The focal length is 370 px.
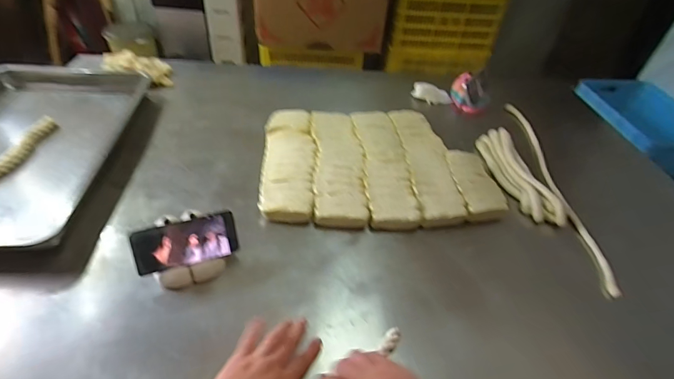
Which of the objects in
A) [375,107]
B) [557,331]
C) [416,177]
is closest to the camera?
[557,331]

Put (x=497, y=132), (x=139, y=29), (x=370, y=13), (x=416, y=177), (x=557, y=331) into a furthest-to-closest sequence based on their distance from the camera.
(x=139, y=29), (x=370, y=13), (x=497, y=132), (x=416, y=177), (x=557, y=331)

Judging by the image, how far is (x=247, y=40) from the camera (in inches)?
90.49

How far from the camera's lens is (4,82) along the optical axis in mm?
1007

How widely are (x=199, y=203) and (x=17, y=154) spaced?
0.435 m

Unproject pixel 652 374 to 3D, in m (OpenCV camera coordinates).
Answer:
(0.503, 0.295, 0.590)

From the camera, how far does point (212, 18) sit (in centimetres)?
214.6

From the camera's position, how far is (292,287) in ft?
2.103

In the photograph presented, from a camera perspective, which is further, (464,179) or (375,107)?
(375,107)

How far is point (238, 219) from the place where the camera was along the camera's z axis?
74.3cm

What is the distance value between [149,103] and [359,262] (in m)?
0.766

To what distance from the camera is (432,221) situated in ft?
2.330

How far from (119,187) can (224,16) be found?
1.657m

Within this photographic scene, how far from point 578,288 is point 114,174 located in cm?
93.9

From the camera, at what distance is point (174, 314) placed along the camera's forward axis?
588mm

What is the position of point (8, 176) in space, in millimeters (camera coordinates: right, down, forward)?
(-708, -28, 799)

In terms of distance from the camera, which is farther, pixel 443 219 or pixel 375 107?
pixel 375 107

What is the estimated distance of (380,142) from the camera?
871mm

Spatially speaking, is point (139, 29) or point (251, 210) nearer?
point (251, 210)

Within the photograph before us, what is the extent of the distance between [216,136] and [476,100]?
27.46 inches

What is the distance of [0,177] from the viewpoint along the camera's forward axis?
78.8cm

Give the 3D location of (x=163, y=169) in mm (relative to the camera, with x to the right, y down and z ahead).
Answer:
(-388, -44, 828)

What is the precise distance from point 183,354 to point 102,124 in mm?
663
